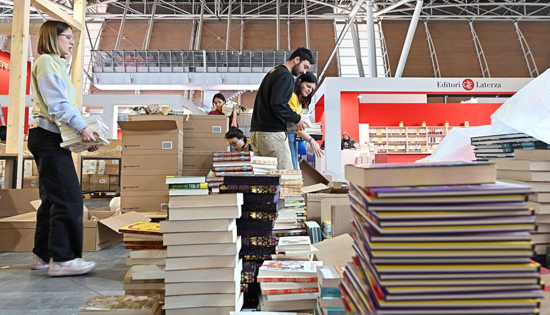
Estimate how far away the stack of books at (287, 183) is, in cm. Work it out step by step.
Edges: (269, 174), (301, 174)
Actual span ~ 24.8 cm
Span in the image = 301 - 269 = 32 px
Focal length ~ 360 px
Depth = focal length * actual span / span in the image = 360 * 24.8 / 32 = 279.0 cm
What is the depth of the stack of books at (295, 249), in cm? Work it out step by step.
Edges: (275, 249), (317, 249)
Actual span ~ 20.3 cm
Span in the image = 317 - 275 = 42 px
Depth = focal length * actual span / span in the image = 360 * 20.3 / 42 = 174.0 cm
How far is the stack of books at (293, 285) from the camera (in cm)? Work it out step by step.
Edges: (257, 281), (317, 281)
Actual span ~ 22.6 cm
Span in the image = 317 - 257 = 60 px
Depth = focal length * actual span / span in the image = 360 * 22.6 / 60 = 135.6 cm
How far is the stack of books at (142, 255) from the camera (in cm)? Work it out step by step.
Edges: (142, 221), (142, 289)
Actual span ~ 29.2 cm
Span in the image = 289 - 221 = 68 px
Depth = focal length * actual span / span in the image = 360 * 29.2 / 68 = 154.6 cm
